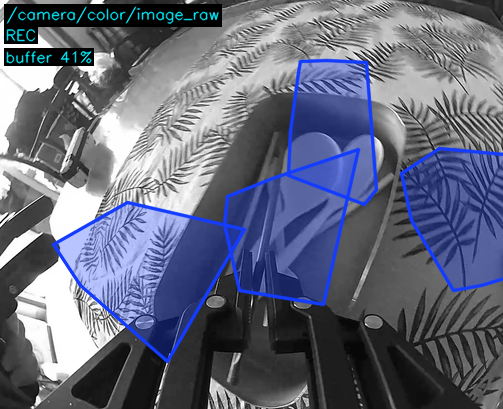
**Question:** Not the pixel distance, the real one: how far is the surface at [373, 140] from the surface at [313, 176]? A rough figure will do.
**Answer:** 2 inches.

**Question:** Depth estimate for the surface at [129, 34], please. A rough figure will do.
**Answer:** 44 inches.

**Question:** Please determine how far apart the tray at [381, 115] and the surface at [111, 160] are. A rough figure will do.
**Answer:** 18 inches.

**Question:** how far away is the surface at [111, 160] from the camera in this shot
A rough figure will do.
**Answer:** 16 inches.

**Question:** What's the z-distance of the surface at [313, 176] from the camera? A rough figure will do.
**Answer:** 6 inches.

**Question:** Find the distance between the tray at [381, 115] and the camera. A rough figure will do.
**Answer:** 5 inches.

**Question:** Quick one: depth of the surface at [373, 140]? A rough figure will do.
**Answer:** 6 inches.

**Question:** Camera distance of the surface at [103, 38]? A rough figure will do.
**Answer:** 43 inches.

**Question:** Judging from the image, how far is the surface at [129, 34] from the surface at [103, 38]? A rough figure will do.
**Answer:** 10 inches.

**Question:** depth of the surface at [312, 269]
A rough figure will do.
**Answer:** 6 inches.

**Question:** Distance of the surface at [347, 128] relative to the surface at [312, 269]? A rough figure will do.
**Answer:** 5 inches.

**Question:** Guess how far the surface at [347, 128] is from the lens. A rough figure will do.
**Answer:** 6 inches.

